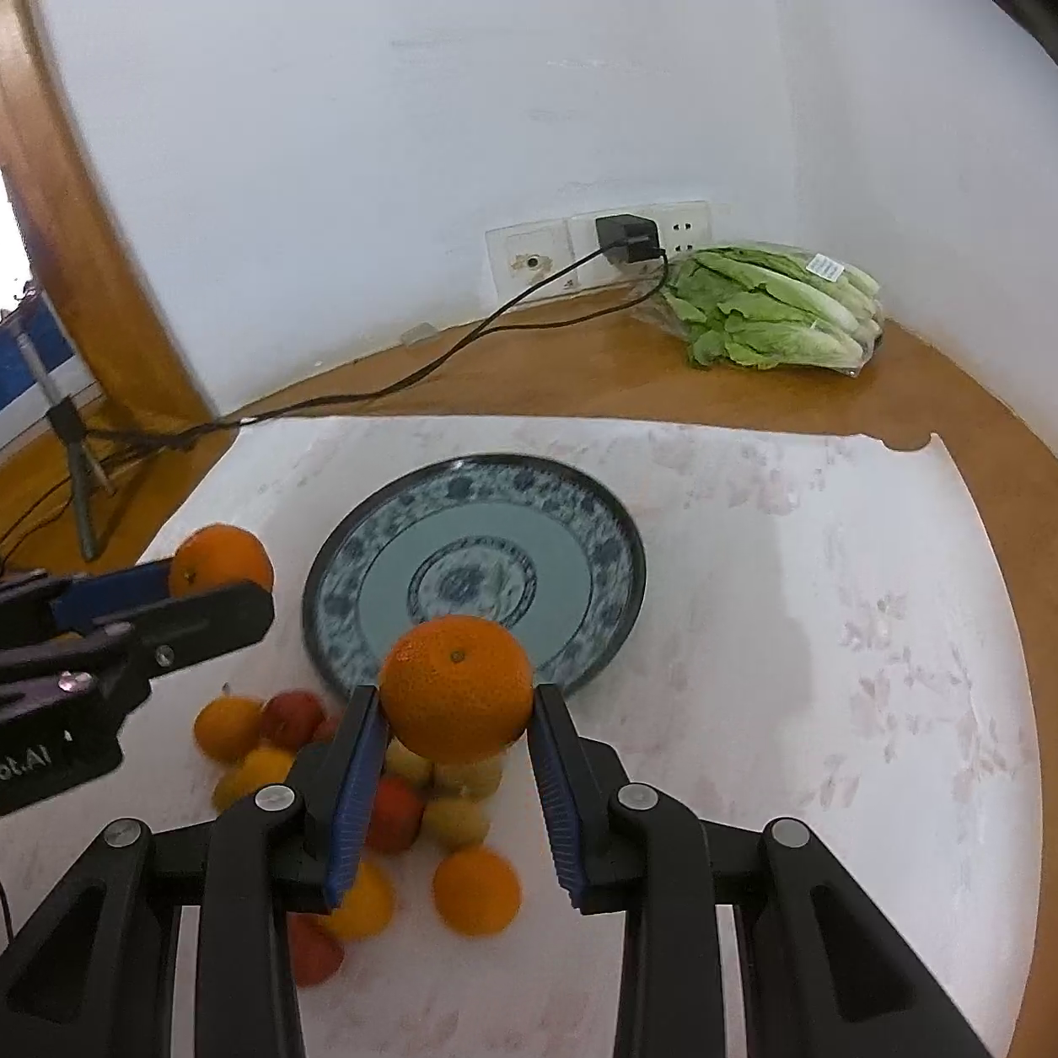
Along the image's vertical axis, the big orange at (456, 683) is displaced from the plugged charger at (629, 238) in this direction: down.
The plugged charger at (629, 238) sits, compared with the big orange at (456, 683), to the right in the photo.
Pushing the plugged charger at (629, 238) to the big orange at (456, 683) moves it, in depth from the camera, closer
